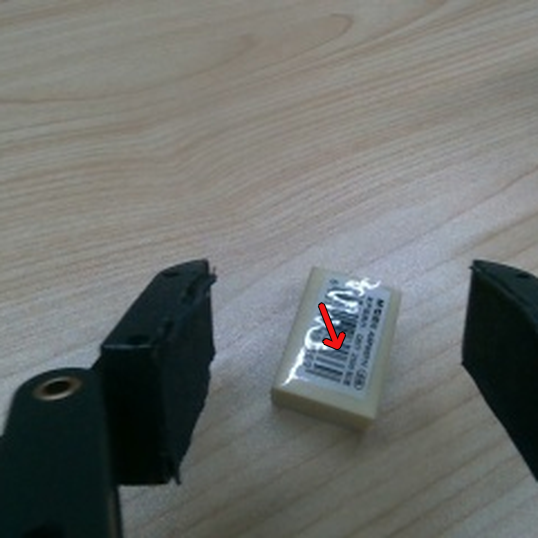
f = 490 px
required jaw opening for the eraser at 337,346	22 mm.
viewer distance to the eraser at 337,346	108 mm.
